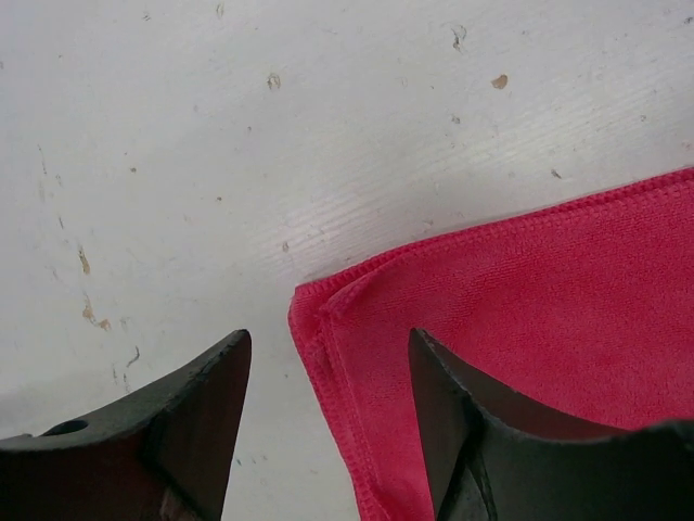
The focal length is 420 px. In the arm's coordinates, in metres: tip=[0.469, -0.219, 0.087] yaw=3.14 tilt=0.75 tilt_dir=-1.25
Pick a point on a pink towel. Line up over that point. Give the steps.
Pink towel: pixel (565, 301)
Going straight down, the gripper lands at: (372, 297)
Error right in the picture ≈ 0.087 m
Error up in the picture ≈ 0.003 m
Picture right, in the arm's axes = (cos(yaw), sin(yaw)) = (cos(3.14), sin(3.14)) = (-1.000, 0.002)
Picture up, in the arm's axes = (-sin(yaw), cos(yaw)) = (-0.002, -1.000)
Move = error right × picture right + error up × picture up = 0.087 × (-1.000, 0.002) + 0.003 × (-0.002, -1.000) = (-0.087, -0.003) m
New position = tip + move = (0.469, -0.219) + (-0.087, -0.003) = (0.382, -0.222) m
Length of the move = √((-0.087)² + (-0.003)²) = 0.087 m
Lined up before moving (within 0.02 m)? 0.087 ≥ 0.02, so no
